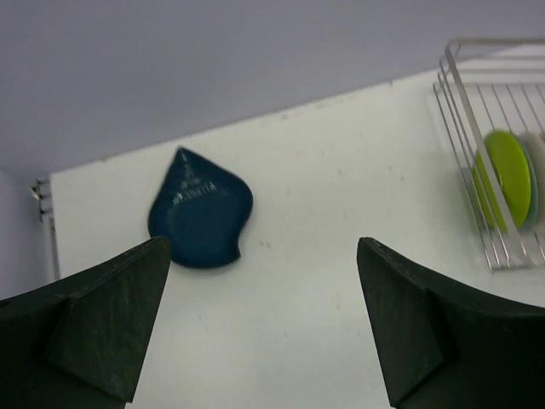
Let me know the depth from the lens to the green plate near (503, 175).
17.4 inches
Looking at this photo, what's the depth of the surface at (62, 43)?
15.2 inches
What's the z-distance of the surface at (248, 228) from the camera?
20.7 inches
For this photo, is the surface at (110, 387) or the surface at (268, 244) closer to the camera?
the surface at (110, 387)
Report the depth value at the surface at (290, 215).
21.2 inches
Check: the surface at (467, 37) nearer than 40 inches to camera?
yes
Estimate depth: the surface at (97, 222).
20.6 inches
